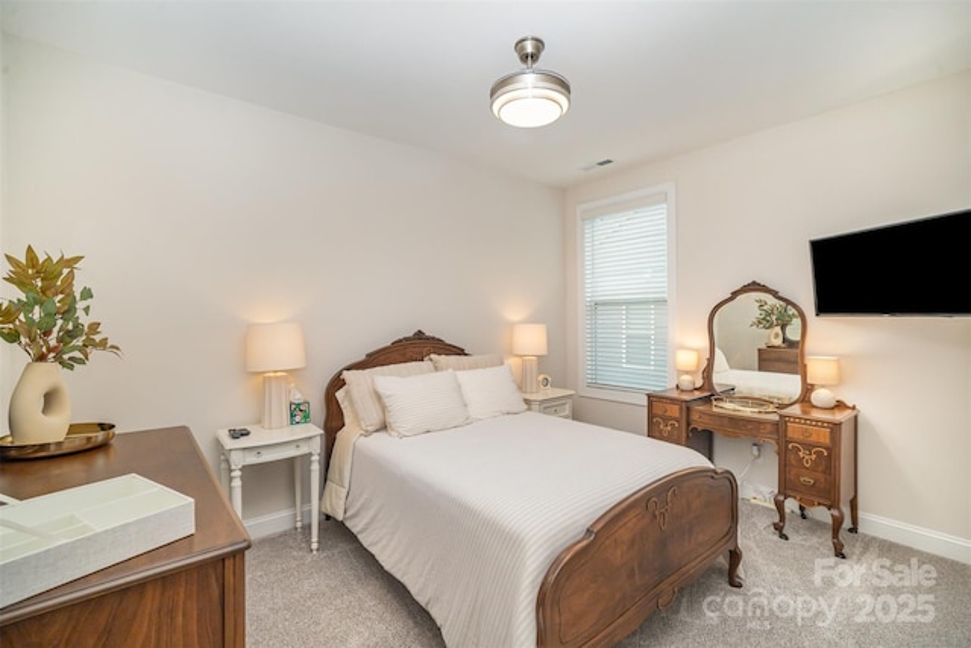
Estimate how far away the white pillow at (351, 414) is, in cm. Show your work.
Opposite edges: (342, 387), (366, 435)
Real size ≈ 35.6 cm
Size in the image = √((366 − 342)² + (435 − 387)²) = 54 px
Focal length ≈ 440 px
Distance from the camera = focal length × real size ÷ size in the image = 440 × 35.6 ÷ 54 = 290.1 cm
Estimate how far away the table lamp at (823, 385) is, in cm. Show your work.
Opposite edges: (822, 355), (824, 408)
Real size ≈ 34.2 cm
Size in the image = √((824 − 822)² + (408 − 355)²) = 53 px
Distance from the camera = focal length × real size ÷ size in the image = 440 × 34.2 ÷ 53 = 283.9 cm
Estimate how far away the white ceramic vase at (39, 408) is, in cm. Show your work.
Opposite edges: (39, 362), (39, 444)
Real size ≈ 25.4 cm
Size in the image = 444 − 362 = 82 px
Distance from the camera = focal length × real size ÷ size in the image = 440 × 25.4 ÷ 82 = 136.3 cm
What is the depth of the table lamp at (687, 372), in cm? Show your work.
Opposite edges: (687, 347), (687, 391)
Real size ≈ 35.2 cm
Size in the image = 391 − 347 = 44 px
Distance from the camera = focal length × real size ÷ size in the image = 440 × 35.2 ÷ 44 = 352.0 cm
